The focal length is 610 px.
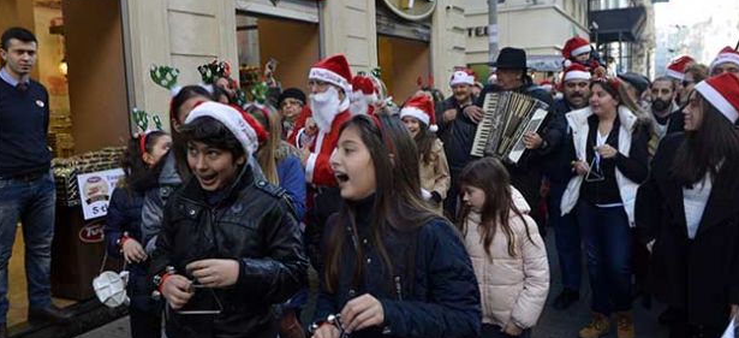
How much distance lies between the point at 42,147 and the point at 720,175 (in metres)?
4.39

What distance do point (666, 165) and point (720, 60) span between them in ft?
8.21

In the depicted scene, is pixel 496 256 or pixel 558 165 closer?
pixel 496 256

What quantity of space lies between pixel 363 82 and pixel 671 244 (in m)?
2.56

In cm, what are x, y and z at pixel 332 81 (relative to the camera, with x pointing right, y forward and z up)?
(-26, 431, 62)

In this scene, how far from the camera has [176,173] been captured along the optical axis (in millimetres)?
2985

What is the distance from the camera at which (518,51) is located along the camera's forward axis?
5175 millimetres

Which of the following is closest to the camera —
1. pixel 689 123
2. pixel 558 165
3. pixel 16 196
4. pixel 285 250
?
pixel 285 250

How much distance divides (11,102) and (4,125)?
17 centimetres

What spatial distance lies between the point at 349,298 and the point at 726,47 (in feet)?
16.7

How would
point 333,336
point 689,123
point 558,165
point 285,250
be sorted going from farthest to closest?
point 558,165 → point 689,123 → point 285,250 → point 333,336

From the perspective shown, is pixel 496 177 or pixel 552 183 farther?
pixel 552 183

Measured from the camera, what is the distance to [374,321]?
5.99 feet

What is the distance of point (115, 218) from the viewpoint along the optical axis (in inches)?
138

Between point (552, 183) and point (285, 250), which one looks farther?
point (552, 183)

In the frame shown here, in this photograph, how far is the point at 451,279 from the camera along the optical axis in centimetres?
201

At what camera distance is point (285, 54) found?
9.13 m

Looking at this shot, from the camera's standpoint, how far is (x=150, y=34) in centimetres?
608

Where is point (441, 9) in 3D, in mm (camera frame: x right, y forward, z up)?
(1468, 12485, 3254)

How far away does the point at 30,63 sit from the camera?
4389mm

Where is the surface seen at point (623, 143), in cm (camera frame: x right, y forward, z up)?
(182, 440, 18)

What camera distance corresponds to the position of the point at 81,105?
6.33 meters

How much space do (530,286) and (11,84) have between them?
3.76m
